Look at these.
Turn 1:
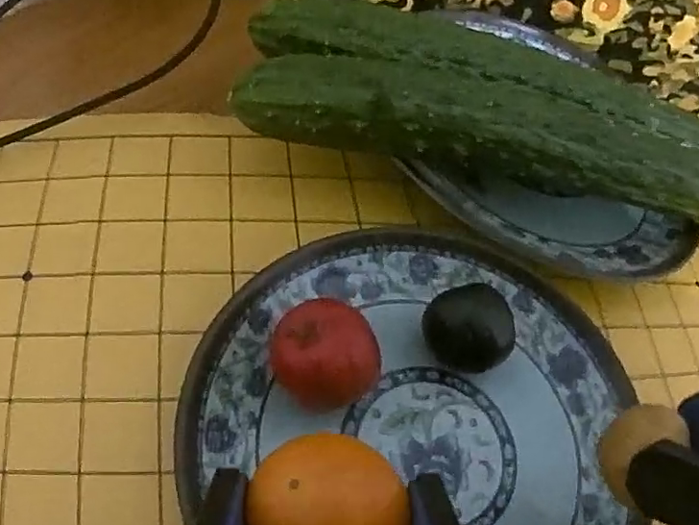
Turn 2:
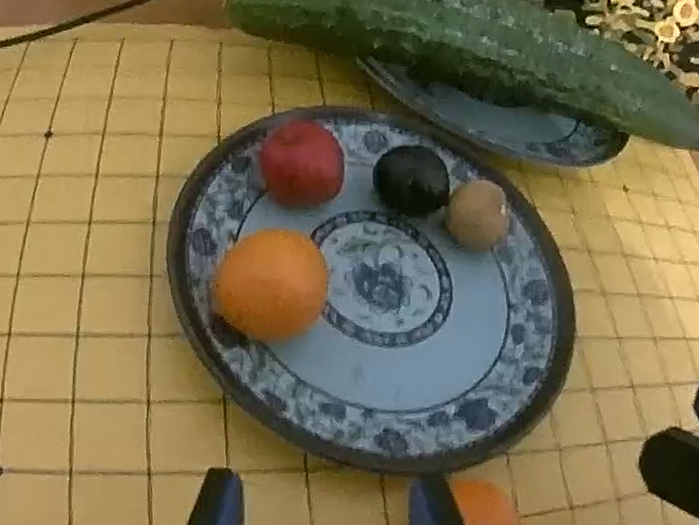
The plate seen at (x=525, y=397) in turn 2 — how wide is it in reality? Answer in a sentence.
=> The estimated width of the plate seen at (x=525, y=397) in turn 2 is 14.7 centimeters.
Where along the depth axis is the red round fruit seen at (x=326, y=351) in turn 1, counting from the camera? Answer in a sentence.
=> In camera coordinates, the red round fruit seen at (x=326, y=351) in turn 1 has a depth of 15.1 centimeters.
